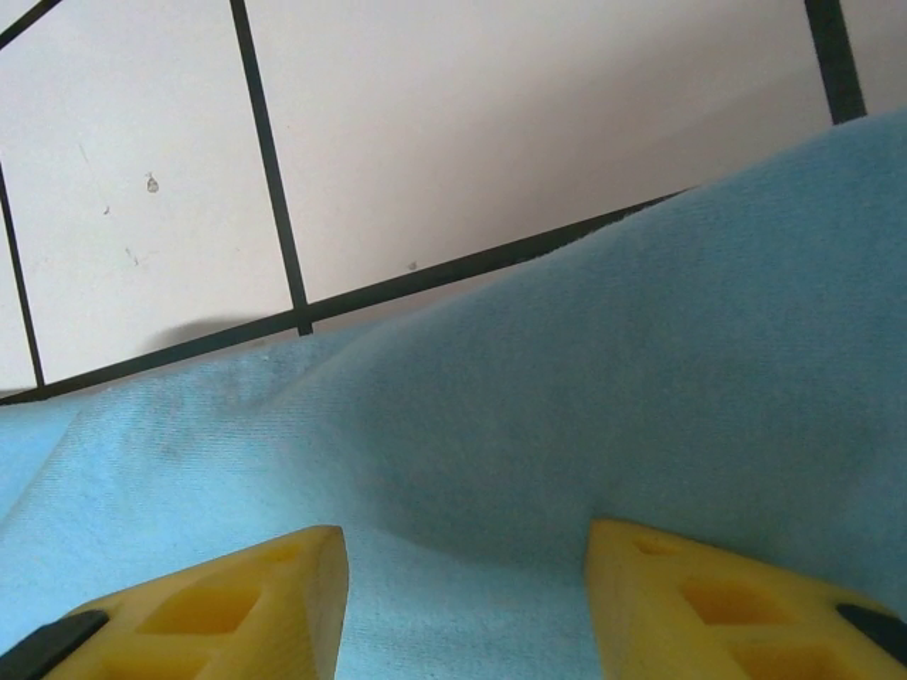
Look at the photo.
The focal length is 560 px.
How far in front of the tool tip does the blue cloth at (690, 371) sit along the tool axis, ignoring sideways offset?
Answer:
0.009 m
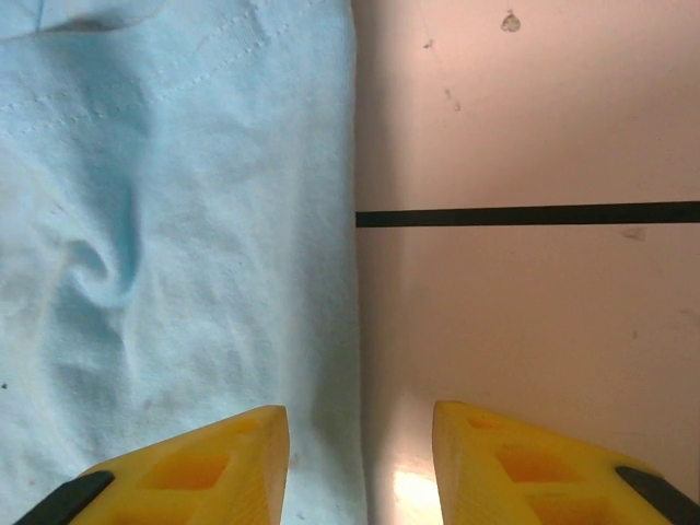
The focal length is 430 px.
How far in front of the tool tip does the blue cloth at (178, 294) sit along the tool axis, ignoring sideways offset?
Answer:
0.049 m
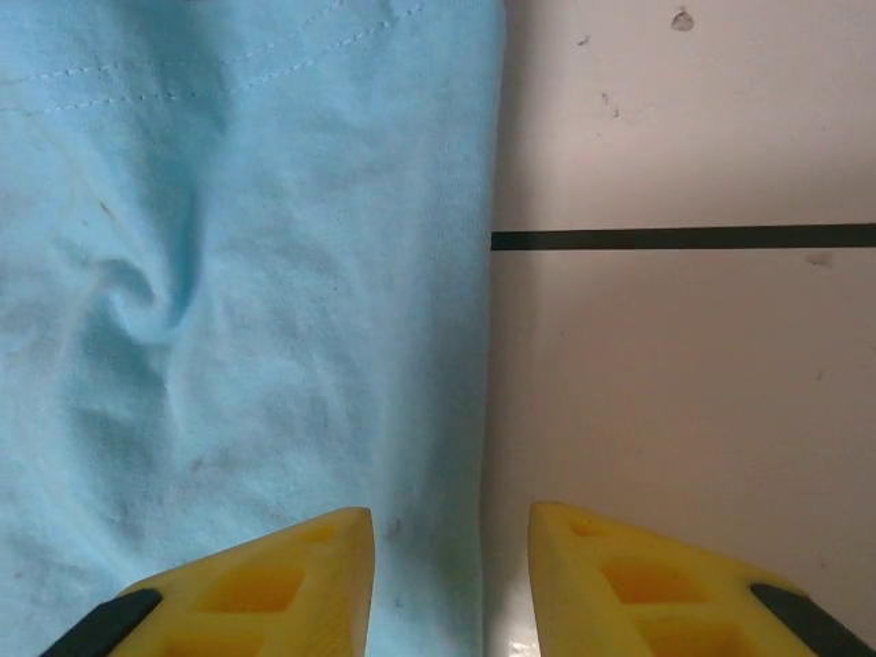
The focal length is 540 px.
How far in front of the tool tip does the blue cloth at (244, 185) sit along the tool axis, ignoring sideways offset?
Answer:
0.072 m
